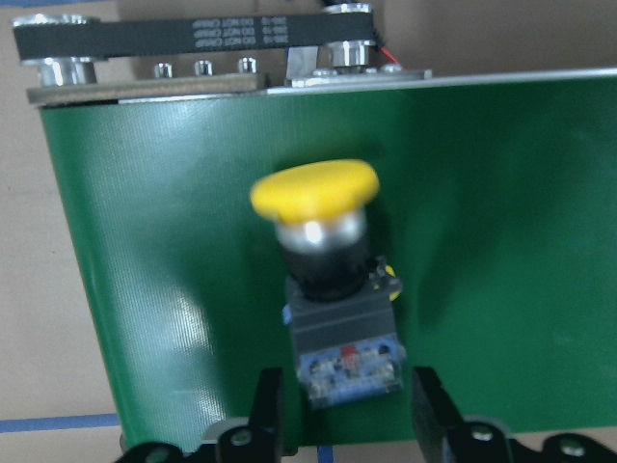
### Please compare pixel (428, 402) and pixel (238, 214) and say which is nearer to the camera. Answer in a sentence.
Pixel (428, 402) is the nearer one.

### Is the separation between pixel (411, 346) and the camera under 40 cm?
yes

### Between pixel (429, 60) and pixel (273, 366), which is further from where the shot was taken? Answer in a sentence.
Pixel (429, 60) is farther.

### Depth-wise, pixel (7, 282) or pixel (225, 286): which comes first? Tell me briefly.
Pixel (225, 286), it seems.

